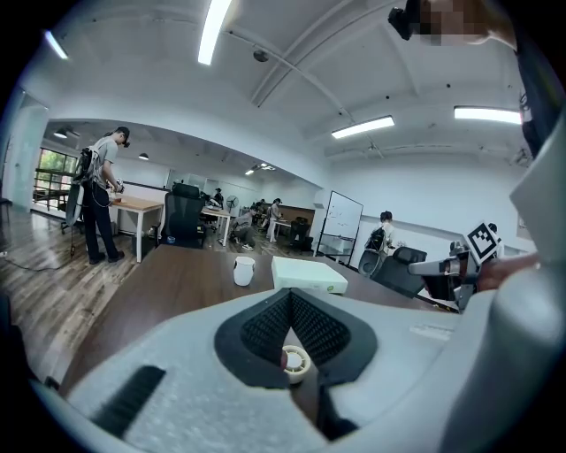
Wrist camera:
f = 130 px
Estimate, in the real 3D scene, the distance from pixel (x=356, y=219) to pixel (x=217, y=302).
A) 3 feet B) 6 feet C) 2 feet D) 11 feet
D

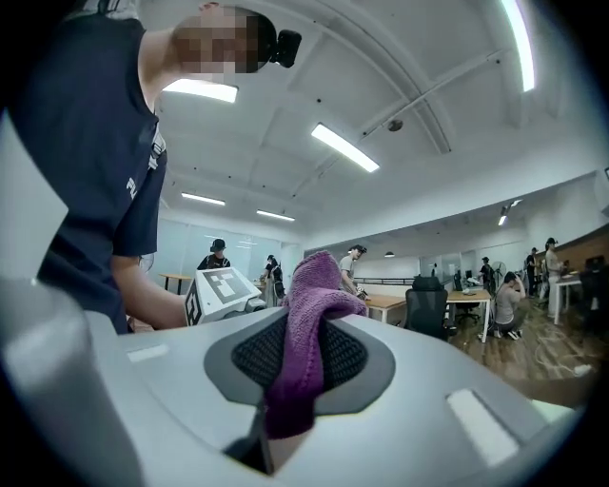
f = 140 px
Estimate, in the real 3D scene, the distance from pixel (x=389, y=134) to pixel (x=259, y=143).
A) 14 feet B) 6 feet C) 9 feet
C

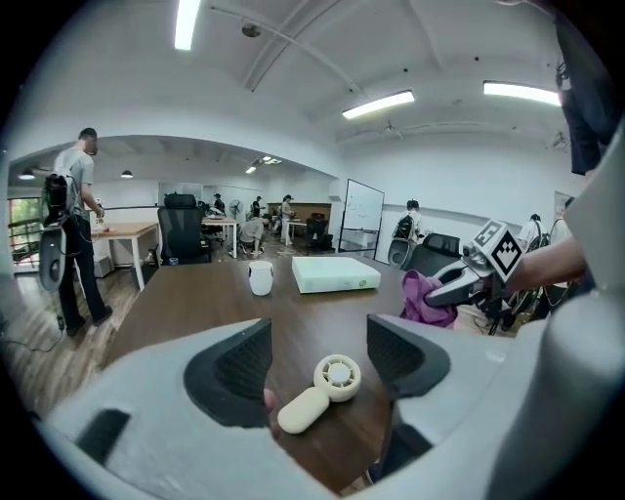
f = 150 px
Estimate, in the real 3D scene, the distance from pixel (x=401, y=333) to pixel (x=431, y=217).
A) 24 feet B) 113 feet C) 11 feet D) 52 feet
C

